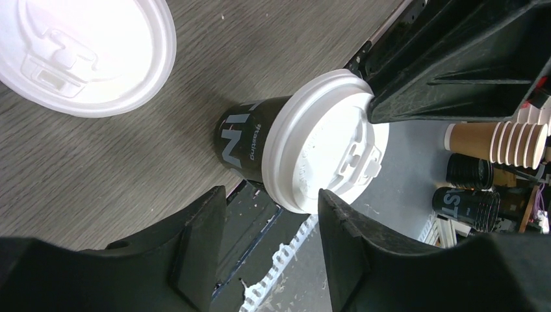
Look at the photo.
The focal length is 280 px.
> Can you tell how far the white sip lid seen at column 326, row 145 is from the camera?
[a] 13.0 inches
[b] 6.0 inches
b
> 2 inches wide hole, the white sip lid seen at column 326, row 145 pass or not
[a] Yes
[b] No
b
